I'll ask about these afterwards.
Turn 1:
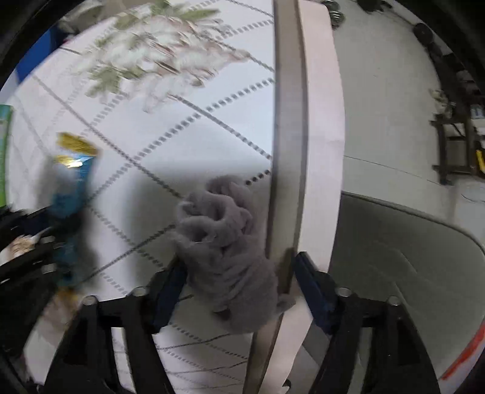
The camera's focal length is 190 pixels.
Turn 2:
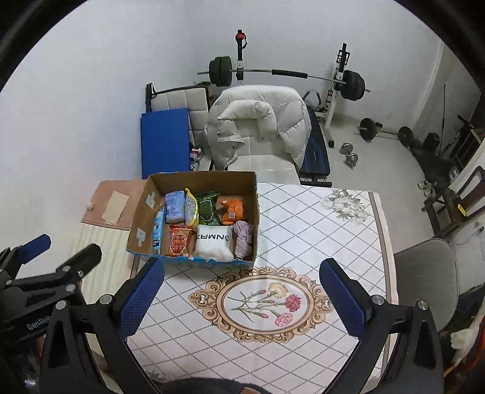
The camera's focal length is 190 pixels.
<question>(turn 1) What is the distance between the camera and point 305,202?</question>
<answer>About 13.1 centimetres</answer>
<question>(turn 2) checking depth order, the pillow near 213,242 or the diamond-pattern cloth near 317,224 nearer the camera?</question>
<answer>The pillow</answer>
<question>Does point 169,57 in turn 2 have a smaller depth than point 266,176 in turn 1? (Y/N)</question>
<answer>N</answer>
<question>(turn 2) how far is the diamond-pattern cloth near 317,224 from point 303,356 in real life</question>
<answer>About 39.4 centimetres</answer>
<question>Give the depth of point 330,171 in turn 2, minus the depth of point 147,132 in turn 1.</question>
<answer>145.3 centimetres</answer>
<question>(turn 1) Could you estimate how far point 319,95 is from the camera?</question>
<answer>About 11.6 centimetres</answer>
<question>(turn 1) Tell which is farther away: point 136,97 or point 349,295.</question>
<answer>Point 136,97</answer>
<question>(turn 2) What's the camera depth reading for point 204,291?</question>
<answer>About 45.4 centimetres</answer>
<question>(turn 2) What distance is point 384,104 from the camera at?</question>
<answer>About 158.3 centimetres</answer>
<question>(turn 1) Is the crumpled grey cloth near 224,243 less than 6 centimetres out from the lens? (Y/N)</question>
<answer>N</answer>
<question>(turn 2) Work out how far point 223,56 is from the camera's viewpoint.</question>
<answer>About 144.9 centimetres</answer>
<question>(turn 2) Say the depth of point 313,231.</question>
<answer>About 52.9 centimetres</answer>
